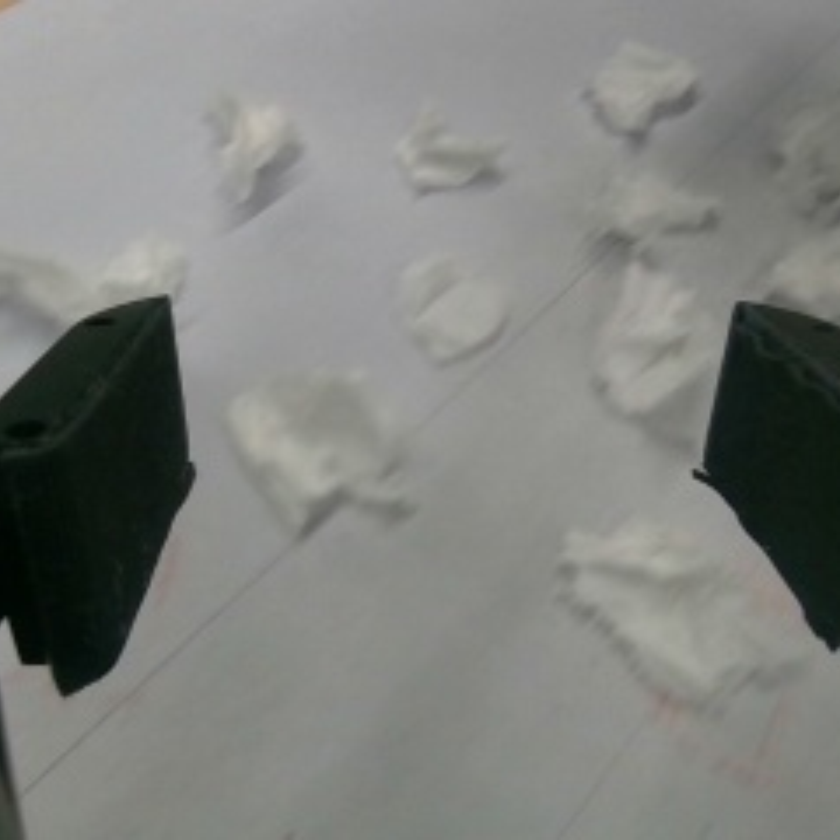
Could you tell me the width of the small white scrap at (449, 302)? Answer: Approximately 0.031 metres
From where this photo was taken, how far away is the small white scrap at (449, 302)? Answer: Approximately 0.242 metres
